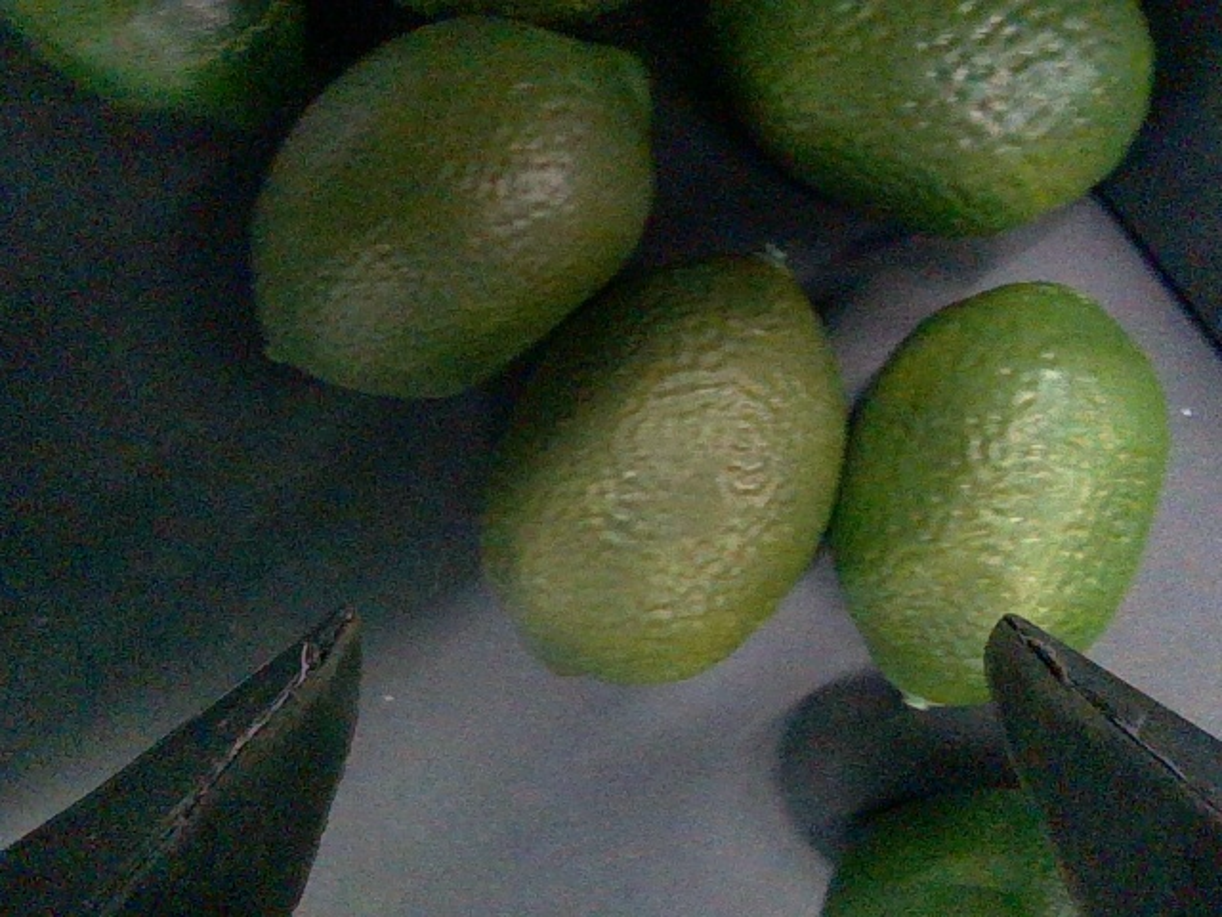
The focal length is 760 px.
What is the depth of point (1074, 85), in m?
0.12
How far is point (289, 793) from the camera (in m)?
0.08
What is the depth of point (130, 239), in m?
0.19
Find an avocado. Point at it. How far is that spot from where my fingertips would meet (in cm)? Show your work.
Where the fingertips would meet: at (671, 638), depth ≈ 10.0 cm
Avocado: at (667, 469), depth ≈ 13.3 cm
Forward = object depth - fingertip depth = 13.3 - 10.0 = 3.3 cm
Right of the fingertips ≈ 0.2 cm
Down from the fingertips ≈ -2.2 cm
Distance = sqrt(forward^2 + right^2 + down^2) = sqrt(3.3^2 + 0.2^2 + (-2.2)^2) = 4.0 cm
